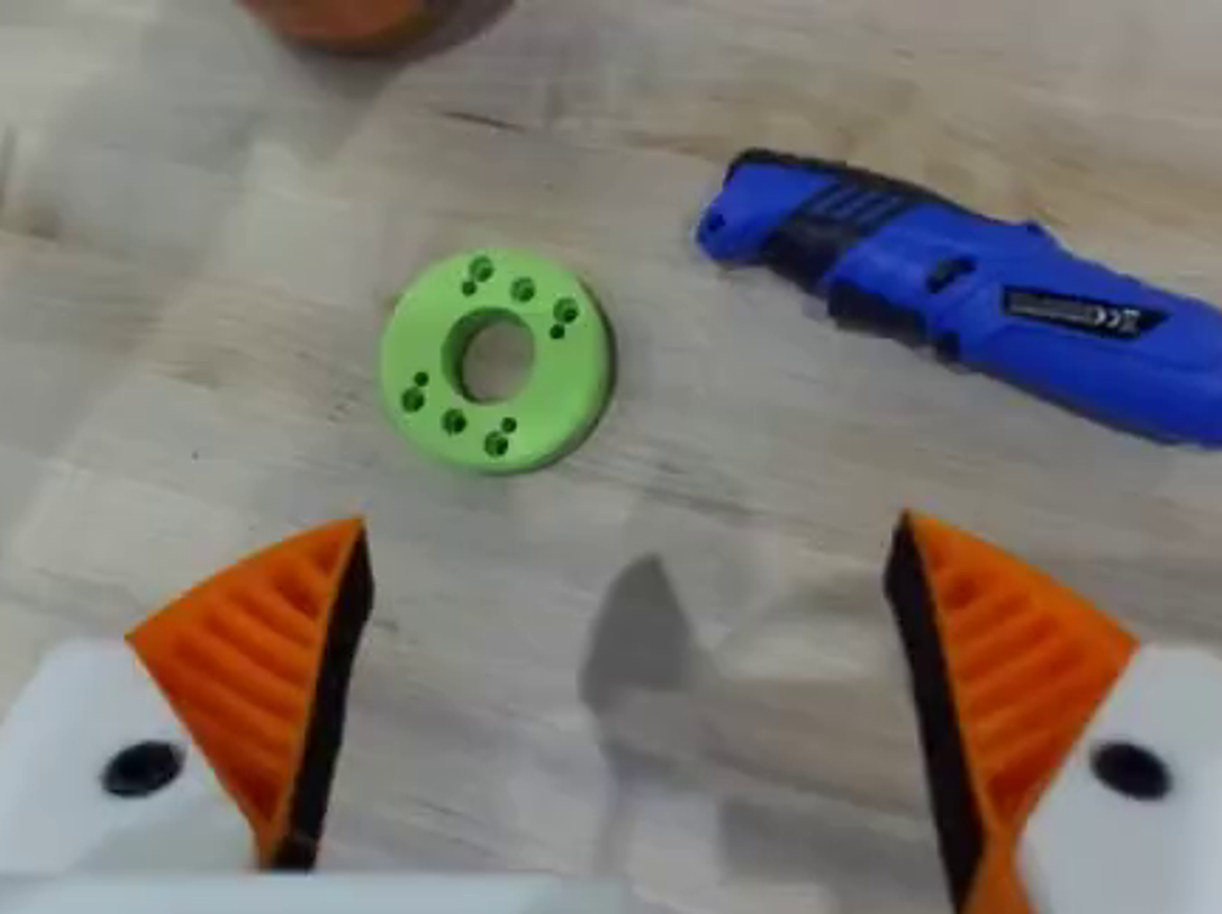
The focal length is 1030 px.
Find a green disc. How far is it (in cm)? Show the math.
Position in the image: (489, 286)
Opposite edges: (382, 361), (611, 361)
Span in the image = 611 - 382 = 229 px
Physical span ≈ 9.0 cm
Depth = focal length * physical span / span in the image = 1030 * 9.0 / 229 = 40.5 cm
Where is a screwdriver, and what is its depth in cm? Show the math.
Position in the image: (952, 280)
Opposite edges: (1003, 379), (1055, 241)
Span in the image = sqrt((1055 - 1003)^2 + (379 - 241)^2) = 147 px
Physical span ≈ 4.9 cm
Depth = focal length * physical span / span in the image = 1030 * 4.9 / 147 = 34.3 cm
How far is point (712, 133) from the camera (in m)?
0.413
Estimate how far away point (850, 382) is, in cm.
39.3
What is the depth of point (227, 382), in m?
0.438
